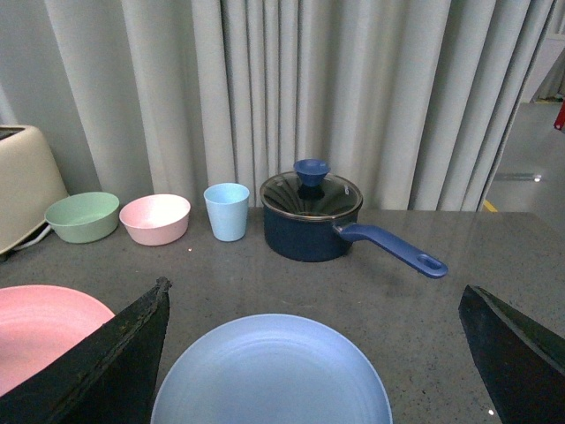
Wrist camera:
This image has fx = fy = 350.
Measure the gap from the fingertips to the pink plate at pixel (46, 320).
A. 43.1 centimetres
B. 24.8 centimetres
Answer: A.
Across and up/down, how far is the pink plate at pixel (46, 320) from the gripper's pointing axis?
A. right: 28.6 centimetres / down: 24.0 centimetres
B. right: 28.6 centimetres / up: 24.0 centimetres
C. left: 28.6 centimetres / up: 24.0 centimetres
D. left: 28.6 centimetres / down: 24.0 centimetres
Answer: D.
